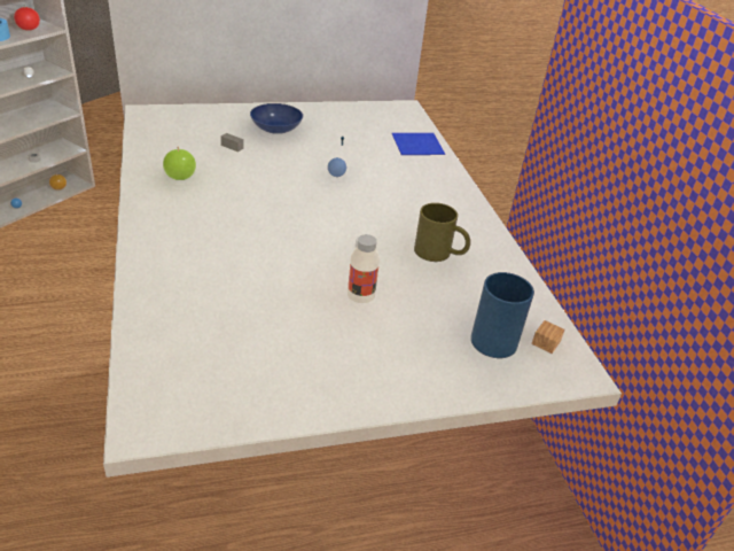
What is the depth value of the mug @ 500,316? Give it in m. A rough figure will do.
It's 1.0m away.
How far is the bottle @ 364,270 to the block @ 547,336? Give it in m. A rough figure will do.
About 0.3m.
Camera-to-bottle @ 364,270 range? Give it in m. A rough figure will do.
1.1m, roughly.
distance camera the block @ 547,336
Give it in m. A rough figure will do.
1.1m.
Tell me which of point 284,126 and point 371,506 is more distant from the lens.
Point 371,506, I'd say.
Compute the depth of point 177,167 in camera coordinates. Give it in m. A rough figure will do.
Roughly 1.3m.
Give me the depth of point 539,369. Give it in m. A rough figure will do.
Around 1.0m.
